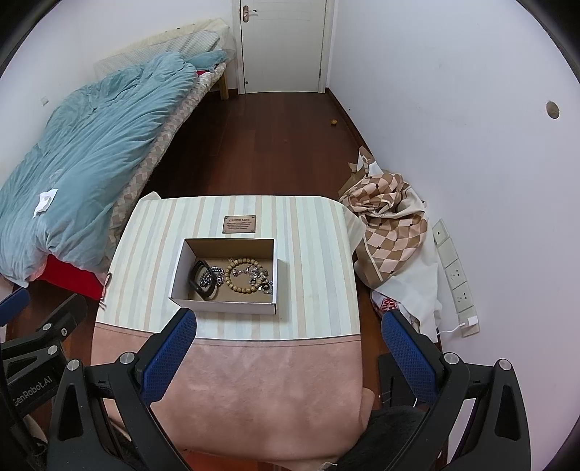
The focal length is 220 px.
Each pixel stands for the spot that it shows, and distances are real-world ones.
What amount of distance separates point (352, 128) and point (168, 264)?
5.312ft

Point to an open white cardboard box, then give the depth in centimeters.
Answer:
[223, 306], 35.2 centimeters

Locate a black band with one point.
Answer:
(201, 279)

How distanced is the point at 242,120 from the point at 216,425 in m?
1.912

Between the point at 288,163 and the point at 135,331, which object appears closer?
the point at 135,331

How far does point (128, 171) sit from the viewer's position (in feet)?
1.773

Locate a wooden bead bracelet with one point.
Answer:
[240, 277]

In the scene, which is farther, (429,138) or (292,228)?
(429,138)

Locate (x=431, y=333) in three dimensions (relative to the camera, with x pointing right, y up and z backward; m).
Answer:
(0.498, -0.303, -0.618)

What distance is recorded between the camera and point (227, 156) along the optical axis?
4.388ft

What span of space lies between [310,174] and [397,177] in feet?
1.857

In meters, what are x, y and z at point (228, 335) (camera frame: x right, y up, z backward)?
(-0.107, -0.161, -0.372)

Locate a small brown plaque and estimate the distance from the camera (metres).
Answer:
(239, 224), 0.499 metres

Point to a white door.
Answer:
(283, 43)

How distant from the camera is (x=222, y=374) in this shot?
1.095 feet

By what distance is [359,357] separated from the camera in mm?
356

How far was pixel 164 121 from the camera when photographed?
75.0cm

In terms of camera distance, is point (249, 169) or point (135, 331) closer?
point (135, 331)

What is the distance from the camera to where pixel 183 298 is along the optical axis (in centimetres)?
37.8

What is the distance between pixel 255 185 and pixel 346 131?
92.9cm

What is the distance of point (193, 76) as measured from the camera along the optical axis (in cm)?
96.7

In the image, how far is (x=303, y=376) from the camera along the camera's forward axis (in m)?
0.337
